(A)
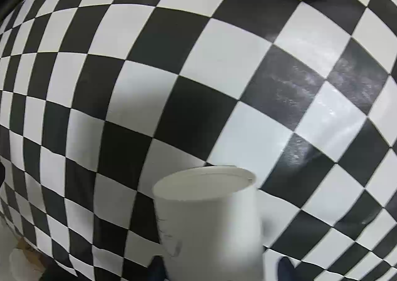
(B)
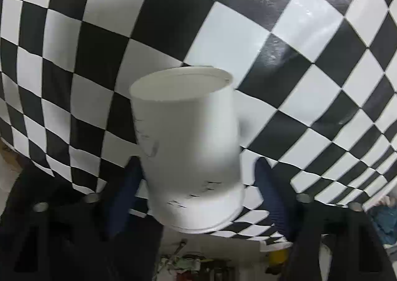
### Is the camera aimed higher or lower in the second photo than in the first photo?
Lower.

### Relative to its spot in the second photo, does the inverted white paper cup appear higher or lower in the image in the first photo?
Lower.

